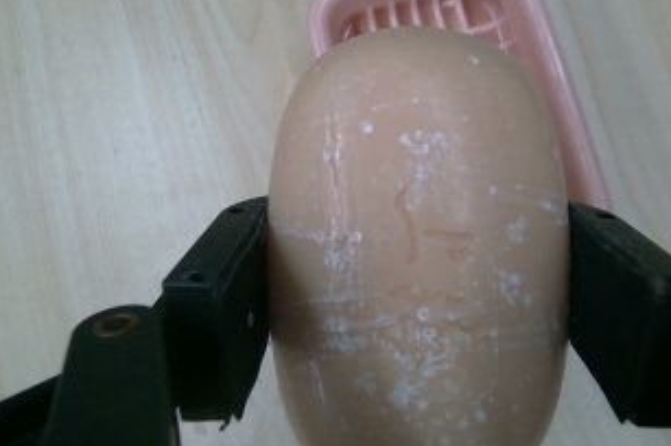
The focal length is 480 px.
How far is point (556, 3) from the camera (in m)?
0.203
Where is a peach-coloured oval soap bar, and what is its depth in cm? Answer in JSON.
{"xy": [420, 252], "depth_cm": 7.3}
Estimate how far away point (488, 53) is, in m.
0.083
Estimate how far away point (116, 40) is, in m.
0.205
